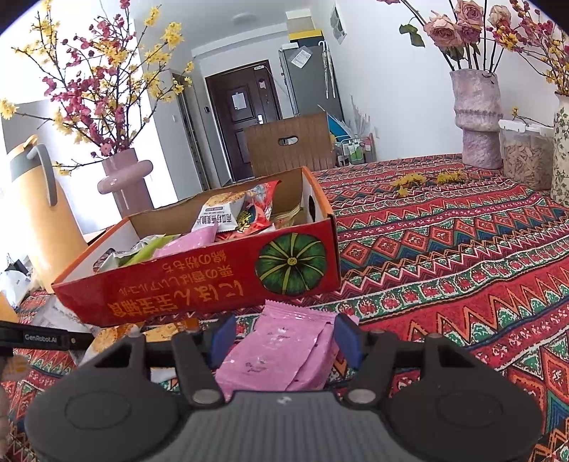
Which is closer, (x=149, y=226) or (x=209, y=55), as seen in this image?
(x=149, y=226)

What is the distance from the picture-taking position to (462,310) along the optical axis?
0.167 meters

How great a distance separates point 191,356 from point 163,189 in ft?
9.951

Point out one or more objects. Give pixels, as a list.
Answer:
- pink packet (281,352)

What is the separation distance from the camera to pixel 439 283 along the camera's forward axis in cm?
20.1

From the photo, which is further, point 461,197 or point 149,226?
point 149,226

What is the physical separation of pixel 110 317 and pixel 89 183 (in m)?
3.336

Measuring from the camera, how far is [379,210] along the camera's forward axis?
36.0 centimetres

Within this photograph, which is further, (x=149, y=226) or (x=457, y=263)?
(x=149, y=226)

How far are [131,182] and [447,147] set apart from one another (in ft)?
3.537

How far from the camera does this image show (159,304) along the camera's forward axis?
0.751ft

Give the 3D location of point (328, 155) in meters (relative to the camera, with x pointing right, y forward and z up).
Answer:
(0.195, 1.128, 0.459)

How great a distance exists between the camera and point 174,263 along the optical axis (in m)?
0.205

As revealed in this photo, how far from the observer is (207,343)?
0.301ft

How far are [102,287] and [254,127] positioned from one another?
1.124m

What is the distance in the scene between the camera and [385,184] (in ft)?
1.513

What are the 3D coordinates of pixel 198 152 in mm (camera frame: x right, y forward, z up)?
(-1233, 3433, 1477)

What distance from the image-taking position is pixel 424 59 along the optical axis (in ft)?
2.425
